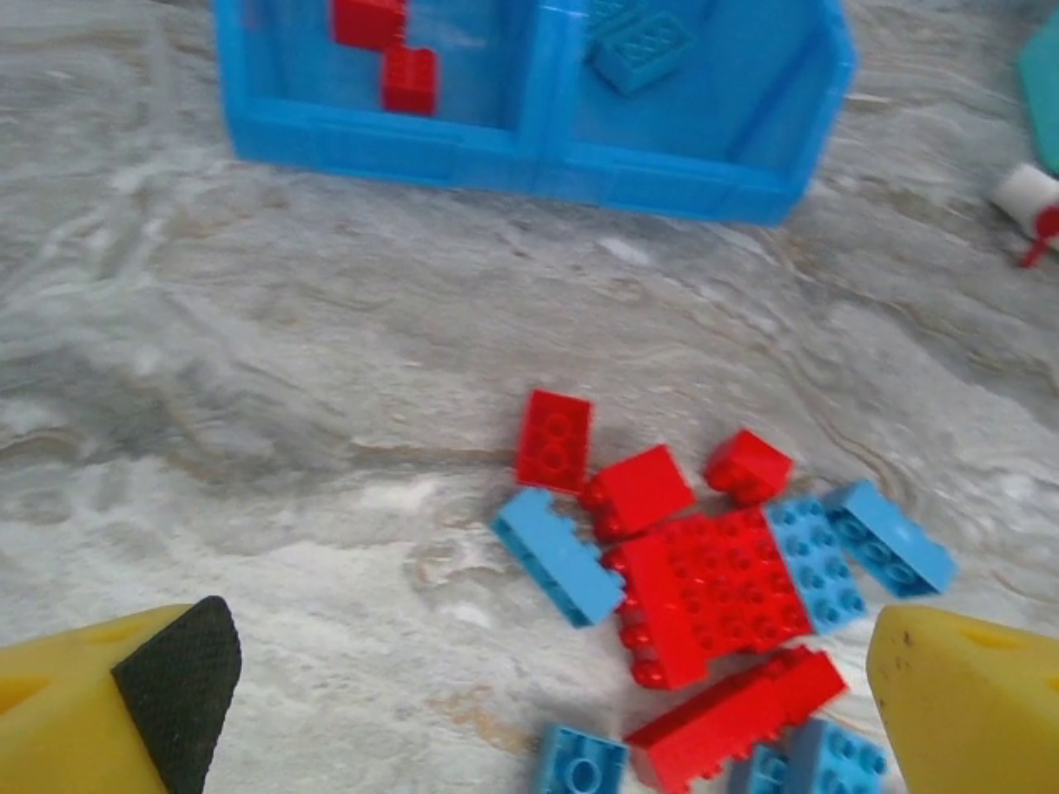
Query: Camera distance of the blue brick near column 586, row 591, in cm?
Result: Its depth is about 28 centimetres.
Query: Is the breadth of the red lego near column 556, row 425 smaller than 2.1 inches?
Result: yes
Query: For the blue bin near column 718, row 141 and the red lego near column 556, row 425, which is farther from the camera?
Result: the blue bin
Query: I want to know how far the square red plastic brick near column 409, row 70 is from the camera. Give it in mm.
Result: Estimated at 376 millimetres.
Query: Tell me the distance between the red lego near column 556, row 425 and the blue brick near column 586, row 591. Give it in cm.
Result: Somewhere around 8 centimetres.
